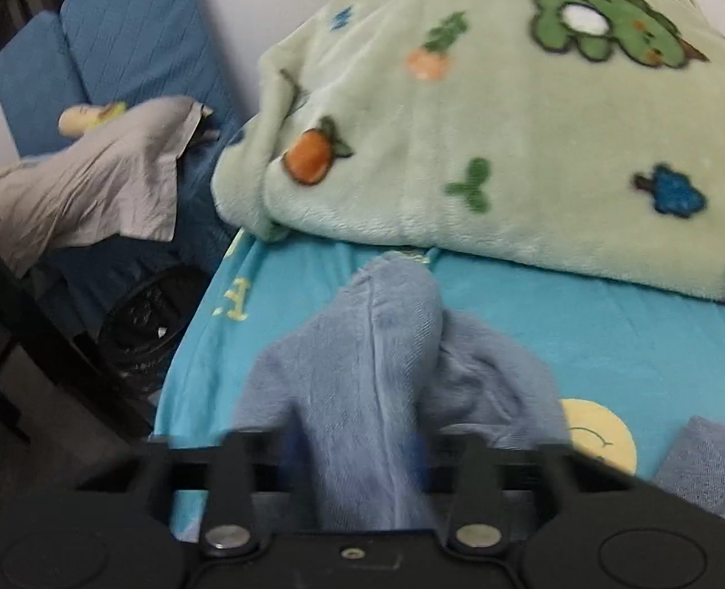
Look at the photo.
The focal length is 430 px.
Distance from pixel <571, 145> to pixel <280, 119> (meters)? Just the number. 0.249
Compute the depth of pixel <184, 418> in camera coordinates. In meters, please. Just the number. 0.269
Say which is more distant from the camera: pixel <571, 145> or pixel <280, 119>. pixel <280, 119>
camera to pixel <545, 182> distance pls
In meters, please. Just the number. 0.275
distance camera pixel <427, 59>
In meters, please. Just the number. 0.321
